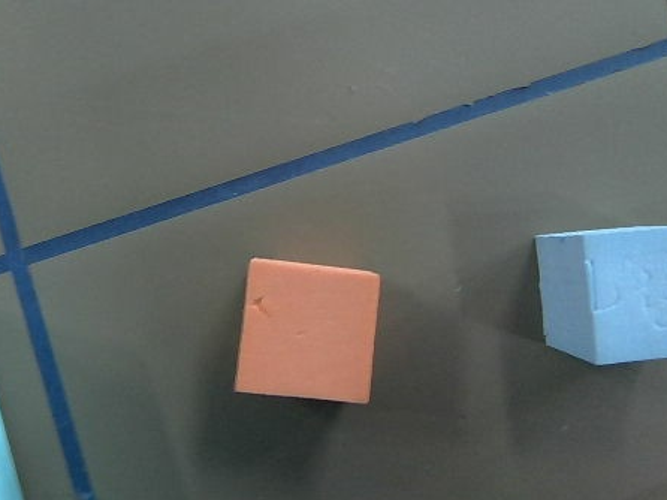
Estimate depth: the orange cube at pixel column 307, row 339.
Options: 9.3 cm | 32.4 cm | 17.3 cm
32.4 cm
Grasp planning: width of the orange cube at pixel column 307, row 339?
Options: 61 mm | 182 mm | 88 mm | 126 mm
61 mm
